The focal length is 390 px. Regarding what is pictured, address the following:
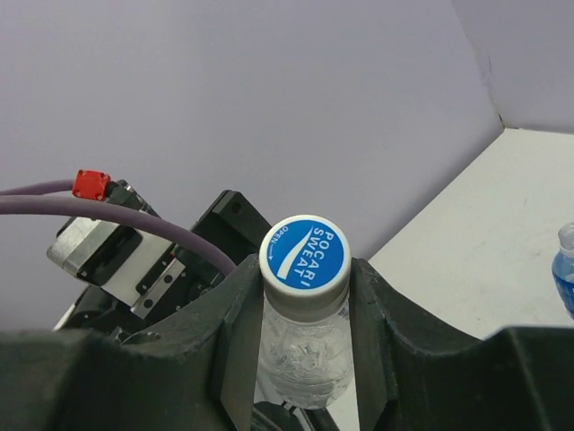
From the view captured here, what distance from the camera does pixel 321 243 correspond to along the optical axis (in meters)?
0.13

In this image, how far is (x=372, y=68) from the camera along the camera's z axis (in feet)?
2.40

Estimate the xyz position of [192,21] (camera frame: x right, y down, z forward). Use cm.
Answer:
(-14.5, -30.0, 61.0)

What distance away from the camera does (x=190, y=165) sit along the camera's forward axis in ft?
2.19

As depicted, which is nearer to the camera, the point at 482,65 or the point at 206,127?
the point at 206,127

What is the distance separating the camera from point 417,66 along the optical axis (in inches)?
30.07

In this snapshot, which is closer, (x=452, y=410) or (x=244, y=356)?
(x=452, y=410)

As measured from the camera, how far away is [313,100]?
0.71 m

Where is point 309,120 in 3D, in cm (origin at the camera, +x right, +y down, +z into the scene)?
(4.3, -17.4, 71.7)

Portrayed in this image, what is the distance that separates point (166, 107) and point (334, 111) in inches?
11.77

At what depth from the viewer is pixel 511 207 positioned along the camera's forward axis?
2.277ft

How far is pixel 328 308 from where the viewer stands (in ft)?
0.42

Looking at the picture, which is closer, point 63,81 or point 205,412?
point 205,412

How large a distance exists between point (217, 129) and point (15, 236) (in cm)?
34.4

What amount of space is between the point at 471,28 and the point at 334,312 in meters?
0.83

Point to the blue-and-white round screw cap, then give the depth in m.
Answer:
(304,253), 0.125 m

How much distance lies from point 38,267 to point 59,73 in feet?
0.97

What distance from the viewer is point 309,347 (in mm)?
156
